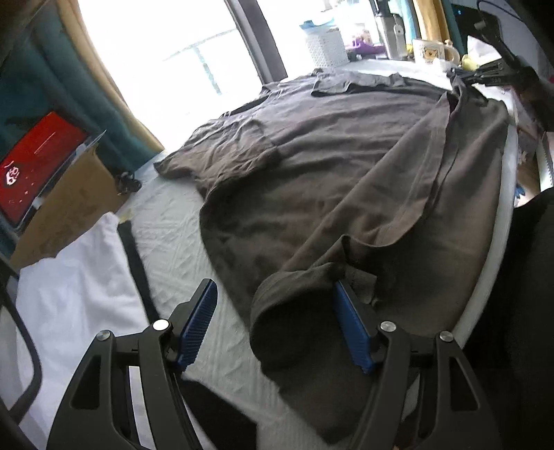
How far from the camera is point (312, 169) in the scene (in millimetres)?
197

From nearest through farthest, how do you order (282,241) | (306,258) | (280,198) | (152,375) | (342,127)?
(152,375), (306,258), (282,241), (280,198), (342,127)

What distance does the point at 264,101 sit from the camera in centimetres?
38.9

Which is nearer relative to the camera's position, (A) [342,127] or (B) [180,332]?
(B) [180,332]

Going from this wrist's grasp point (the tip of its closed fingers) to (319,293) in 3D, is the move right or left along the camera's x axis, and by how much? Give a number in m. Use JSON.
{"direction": "right", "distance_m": 0.023}

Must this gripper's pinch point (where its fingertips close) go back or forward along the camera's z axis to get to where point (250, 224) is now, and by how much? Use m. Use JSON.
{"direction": "forward", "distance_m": 0.044}

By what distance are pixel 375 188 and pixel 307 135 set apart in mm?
132

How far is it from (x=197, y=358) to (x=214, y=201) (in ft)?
0.43

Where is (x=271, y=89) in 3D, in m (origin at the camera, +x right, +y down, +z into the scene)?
(-0.009, -0.342, 0.439)

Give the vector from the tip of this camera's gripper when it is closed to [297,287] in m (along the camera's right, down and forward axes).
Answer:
(0.011, -0.006, -0.027)

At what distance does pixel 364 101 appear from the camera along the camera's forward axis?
0.881 feet

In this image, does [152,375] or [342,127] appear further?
[342,127]

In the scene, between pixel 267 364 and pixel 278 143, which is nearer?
pixel 267 364

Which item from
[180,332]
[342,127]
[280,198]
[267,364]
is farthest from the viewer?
[342,127]

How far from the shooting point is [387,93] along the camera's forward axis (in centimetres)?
26.8

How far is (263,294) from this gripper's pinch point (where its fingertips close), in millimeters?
19

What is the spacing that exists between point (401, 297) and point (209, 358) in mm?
126

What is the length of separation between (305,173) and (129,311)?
0.19 m

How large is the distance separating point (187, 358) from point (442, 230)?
0.17 metres

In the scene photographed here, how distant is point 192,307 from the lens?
0.09 meters

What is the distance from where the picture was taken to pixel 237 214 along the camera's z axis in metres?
0.18

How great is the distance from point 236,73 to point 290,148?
2.02 m

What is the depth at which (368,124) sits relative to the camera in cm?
22.4

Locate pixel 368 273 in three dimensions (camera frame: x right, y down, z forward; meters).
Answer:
(0.053, 0.025, 0.111)

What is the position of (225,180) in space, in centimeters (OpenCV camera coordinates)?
(-4.7, -4.7, 19.3)

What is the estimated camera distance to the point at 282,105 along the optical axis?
343 millimetres

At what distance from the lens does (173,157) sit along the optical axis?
0.32 meters
